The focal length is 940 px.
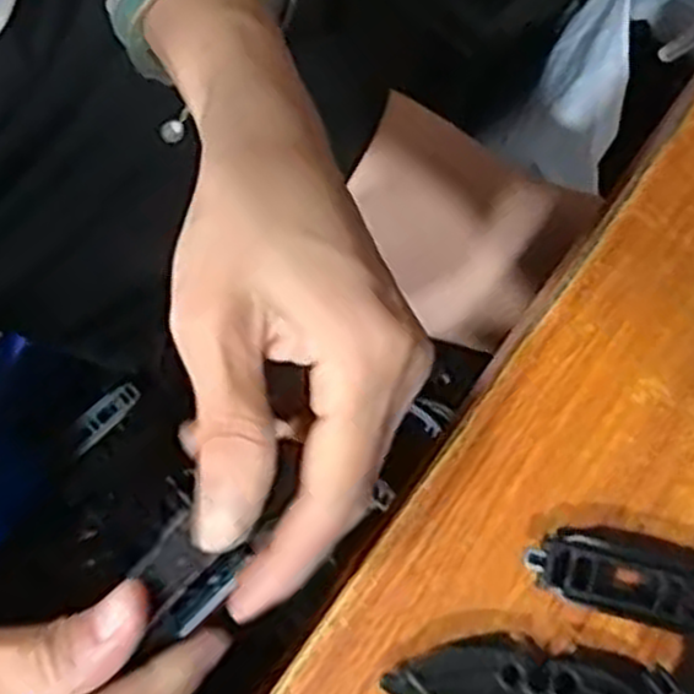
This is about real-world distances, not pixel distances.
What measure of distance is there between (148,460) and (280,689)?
42.5 centimetres

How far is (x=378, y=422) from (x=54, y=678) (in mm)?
96

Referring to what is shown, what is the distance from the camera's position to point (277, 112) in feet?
0.84

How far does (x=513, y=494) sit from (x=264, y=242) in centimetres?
12.1

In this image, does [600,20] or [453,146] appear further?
[600,20]

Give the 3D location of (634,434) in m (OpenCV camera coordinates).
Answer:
(0.093, 0.027, 0.307)

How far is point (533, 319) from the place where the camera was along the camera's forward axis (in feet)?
1.01

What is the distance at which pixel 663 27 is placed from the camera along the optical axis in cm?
80.0

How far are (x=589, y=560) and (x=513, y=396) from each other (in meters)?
0.05

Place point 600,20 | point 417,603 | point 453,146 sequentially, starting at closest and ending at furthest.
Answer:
point 417,603 < point 453,146 < point 600,20

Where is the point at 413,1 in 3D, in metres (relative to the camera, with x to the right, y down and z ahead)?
(0.051, -0.263, 0.685)

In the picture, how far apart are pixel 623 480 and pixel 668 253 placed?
77 millimetres

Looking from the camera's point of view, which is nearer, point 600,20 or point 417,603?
point 417,603

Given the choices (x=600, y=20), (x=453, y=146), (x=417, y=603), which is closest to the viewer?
(x=417, y=603)

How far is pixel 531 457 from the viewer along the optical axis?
305 millimetres

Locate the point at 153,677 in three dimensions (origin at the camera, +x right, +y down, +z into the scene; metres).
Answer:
(-0.047, 0.080, 0.252)

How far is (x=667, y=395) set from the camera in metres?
0.31

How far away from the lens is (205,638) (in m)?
0.26

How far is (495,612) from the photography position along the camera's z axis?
29.8 centimetres

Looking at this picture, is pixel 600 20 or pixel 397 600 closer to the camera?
pixel 397 600

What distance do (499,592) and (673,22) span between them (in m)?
0.66

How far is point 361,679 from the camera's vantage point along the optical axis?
0.29 m

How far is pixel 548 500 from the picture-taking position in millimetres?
303
